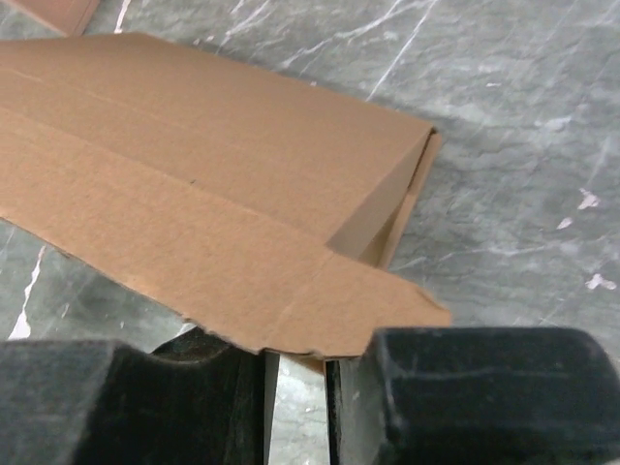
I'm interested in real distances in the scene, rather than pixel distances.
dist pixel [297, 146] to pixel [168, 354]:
8.0 cm
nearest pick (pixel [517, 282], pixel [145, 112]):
pixel [145, 112]
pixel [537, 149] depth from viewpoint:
20.1 cm
